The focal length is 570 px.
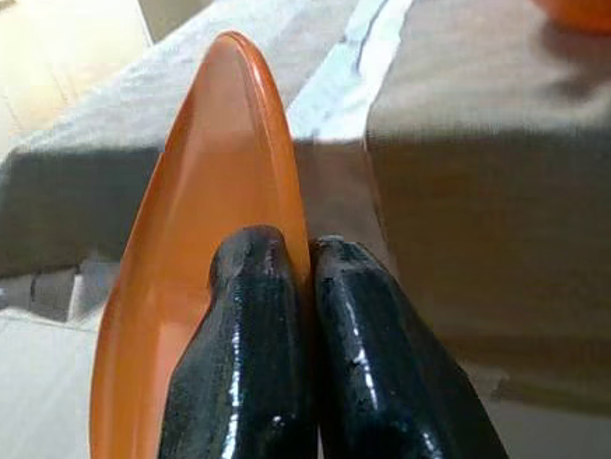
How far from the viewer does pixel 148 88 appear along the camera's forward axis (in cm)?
38.6

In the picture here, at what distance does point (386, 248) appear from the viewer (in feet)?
0.982

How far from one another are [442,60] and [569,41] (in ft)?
0.202

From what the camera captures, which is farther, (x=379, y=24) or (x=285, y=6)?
(x=285, y=6)

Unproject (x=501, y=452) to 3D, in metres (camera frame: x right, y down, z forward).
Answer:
(0.021, 0.024, 0.064)

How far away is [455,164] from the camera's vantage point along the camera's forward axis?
0.826 feet

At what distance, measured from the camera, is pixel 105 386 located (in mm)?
247

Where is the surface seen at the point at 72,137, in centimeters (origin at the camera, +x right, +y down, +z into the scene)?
(-14.6, -5.7, 33.9)

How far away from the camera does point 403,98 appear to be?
0.286 m

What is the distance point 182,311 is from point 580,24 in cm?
23.5

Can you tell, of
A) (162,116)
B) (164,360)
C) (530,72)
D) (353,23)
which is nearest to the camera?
(164,360)

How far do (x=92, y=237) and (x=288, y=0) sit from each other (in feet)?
0.944

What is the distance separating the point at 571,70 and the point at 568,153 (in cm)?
5.8

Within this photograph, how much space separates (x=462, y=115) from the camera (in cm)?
25.6

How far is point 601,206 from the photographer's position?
239 mm

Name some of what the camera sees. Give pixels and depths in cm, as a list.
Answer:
- plate [213, 192]: 17.9 cm

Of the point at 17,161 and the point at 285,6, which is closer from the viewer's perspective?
the point at 17,161

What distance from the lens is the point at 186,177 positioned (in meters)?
0.205
